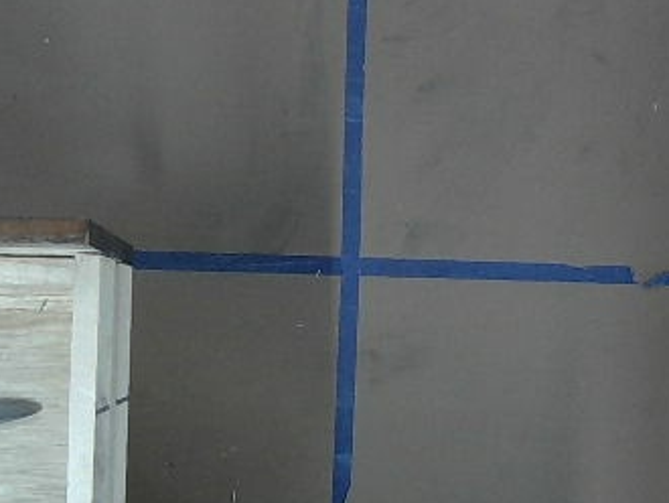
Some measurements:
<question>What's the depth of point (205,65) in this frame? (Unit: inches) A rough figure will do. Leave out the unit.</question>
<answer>20</answer>
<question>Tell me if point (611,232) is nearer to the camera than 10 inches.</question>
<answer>No.</answer>
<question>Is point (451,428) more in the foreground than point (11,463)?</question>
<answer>No.</answer>
